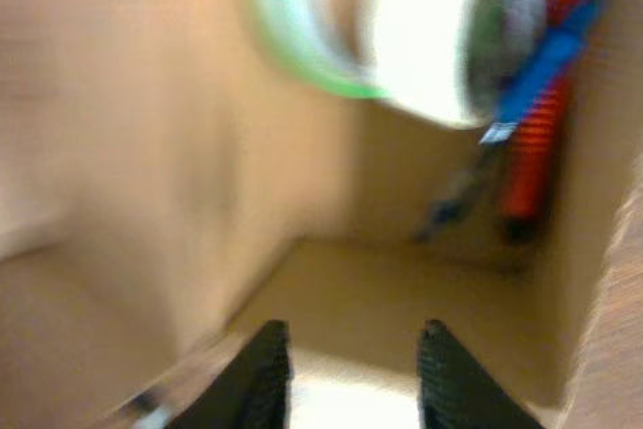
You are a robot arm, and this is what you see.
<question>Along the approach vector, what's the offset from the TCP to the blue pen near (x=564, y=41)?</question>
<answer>approximately 11.8 cm</answer>
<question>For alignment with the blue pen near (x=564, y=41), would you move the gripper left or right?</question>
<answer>right</answer>
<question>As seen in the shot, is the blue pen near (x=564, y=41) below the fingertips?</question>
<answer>no</answer>
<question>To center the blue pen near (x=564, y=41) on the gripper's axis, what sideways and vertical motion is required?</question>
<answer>right by 8.5 cm, up by 4.5 cm</answer>
